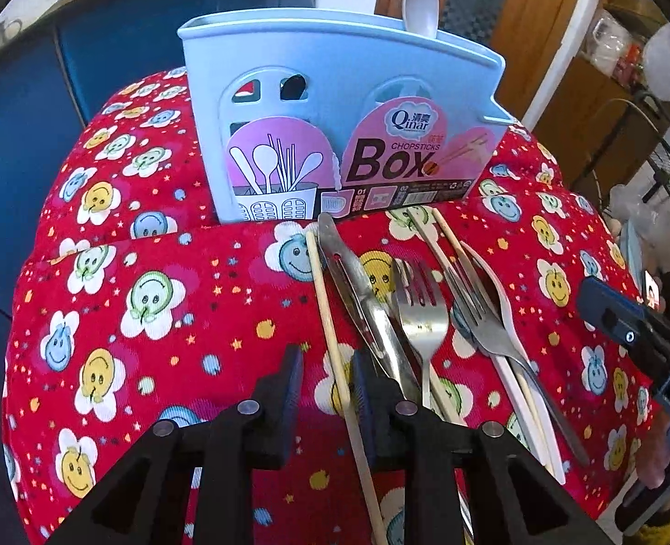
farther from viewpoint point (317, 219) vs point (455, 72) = Point (317, 219).
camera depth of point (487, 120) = 5 inches.
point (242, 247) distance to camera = 6 inches.
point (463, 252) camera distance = 6 inches.
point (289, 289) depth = 5 inches.
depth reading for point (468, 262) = 6 inches.
